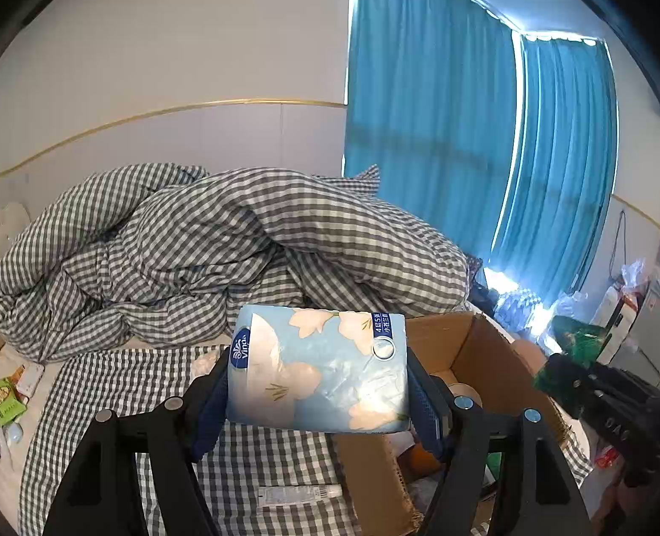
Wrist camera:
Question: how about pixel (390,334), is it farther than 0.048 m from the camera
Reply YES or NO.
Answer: YES

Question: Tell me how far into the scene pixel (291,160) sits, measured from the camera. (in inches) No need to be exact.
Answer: The camera is 49 in from pixel (291,160).

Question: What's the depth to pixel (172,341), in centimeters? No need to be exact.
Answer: Approximately 46 cm.

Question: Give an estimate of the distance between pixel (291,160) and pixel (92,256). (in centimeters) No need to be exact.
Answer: Just about 104 cm.

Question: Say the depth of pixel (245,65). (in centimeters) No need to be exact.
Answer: That's 93 cm.

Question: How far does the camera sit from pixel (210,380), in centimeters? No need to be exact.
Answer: 8 cm.

